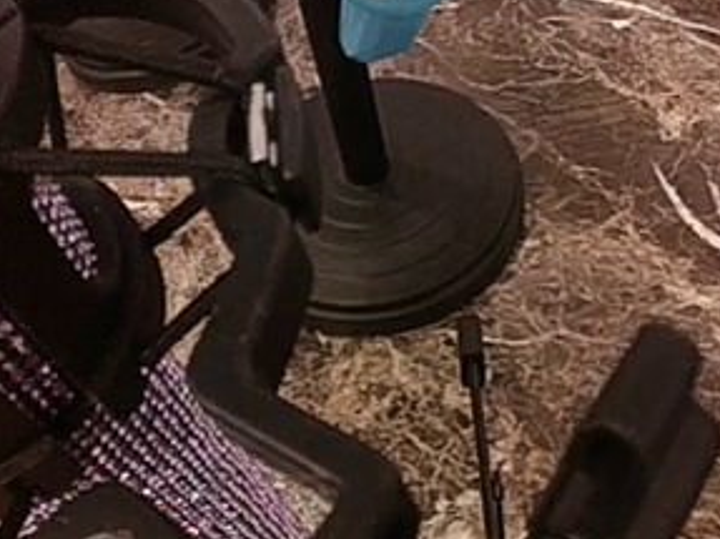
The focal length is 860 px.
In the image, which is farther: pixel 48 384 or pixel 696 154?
pixel 696 154

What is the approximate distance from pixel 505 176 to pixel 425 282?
52 mm

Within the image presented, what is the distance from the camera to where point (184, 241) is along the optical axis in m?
0.337

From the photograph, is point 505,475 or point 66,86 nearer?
point 505,475

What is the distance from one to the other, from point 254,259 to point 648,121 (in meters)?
0.283

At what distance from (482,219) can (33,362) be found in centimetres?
22.6

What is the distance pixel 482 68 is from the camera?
362mm

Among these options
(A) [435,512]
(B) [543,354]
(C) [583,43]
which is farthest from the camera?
(C) [583,43]

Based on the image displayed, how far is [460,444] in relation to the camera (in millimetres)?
272

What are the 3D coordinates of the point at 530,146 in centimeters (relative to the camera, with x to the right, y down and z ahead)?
(6.7, -4.9, 33.4)

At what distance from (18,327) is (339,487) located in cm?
4.3

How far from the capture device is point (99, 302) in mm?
101

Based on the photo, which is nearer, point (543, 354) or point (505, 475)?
point (505, 475)

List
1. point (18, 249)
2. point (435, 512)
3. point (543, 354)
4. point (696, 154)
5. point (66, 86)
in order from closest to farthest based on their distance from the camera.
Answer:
point (18, 249) < point (435, 512) < point (543, 354) < point (696, 154) < point (66, 86)

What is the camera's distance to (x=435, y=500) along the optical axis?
0.264 meters

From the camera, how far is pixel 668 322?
28.2cm

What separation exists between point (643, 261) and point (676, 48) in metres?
0.116

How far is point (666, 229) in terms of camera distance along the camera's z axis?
0.302 metres

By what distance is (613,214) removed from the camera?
0.309 meters

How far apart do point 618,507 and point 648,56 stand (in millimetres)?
329

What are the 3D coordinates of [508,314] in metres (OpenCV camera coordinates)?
(0.051, 0.016, 0.295)

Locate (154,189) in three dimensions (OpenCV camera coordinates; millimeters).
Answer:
(-87, -33, 357)

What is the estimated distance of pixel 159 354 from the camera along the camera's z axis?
4.29 inches
